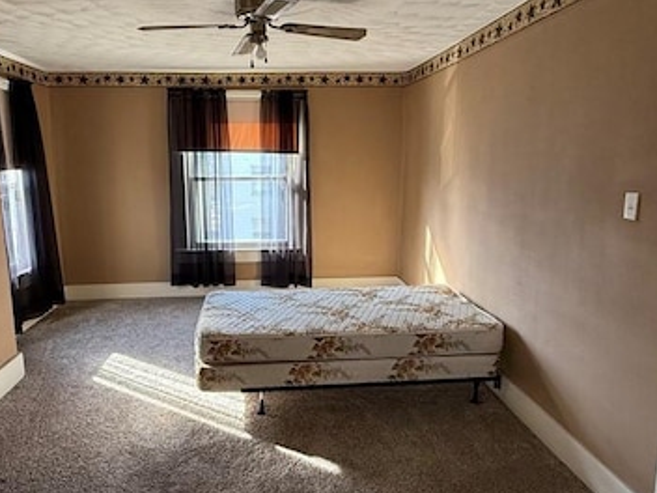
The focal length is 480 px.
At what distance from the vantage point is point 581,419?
7.63ft

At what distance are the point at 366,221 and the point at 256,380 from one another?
2706 millimetres

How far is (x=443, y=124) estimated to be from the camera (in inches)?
153

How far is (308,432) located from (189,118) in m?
3.18

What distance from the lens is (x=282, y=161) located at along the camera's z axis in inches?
188

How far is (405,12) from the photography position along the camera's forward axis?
2692mm

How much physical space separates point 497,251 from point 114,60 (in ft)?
10.9

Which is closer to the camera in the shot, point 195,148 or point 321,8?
point 321,8

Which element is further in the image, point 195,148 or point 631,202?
point 195,148

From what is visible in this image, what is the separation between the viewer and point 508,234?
9.55ft

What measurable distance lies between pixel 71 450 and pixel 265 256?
9.22 feet

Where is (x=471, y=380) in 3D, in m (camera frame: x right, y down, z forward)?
(0.82, 0.78, 2.93)

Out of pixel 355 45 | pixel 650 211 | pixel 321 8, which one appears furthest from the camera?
pixel 355 45

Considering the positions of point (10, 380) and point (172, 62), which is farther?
point (172, 62)

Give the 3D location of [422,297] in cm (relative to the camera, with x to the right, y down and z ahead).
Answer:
(63, 35, 339)

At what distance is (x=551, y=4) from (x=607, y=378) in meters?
1.74

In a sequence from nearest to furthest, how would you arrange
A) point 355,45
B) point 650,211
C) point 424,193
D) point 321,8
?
point 650,211 < point 321,8 < point 355,45 < point 424,193

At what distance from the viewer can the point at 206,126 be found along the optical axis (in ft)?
14.9

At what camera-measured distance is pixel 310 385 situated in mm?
2772

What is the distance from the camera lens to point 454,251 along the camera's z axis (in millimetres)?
3731

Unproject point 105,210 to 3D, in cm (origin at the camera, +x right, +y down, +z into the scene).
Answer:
(-227, -37, 462)

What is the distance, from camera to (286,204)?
486cm

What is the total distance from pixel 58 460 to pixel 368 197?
143 inches
